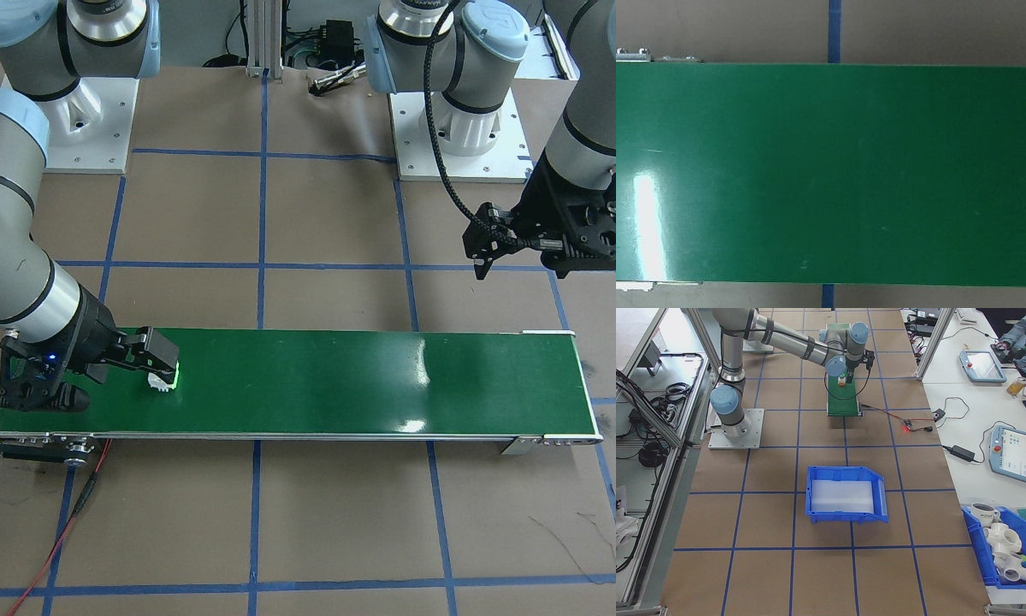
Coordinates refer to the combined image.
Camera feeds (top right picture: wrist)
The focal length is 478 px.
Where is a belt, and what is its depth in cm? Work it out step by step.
Location: (807, 174)
Edge pixels: (805, 282), (807, 66)
Size in the image = √((807 − 805)² + (282 − 66)²) = 216 px
True size ≈ 14.8 cm
Depth = focal length × true size ÷ size in the image = 478 × 14.8 ÷ 216 = 32.8 cm
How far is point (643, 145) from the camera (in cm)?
32.5
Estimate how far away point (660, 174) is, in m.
0.33
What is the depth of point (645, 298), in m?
0.41
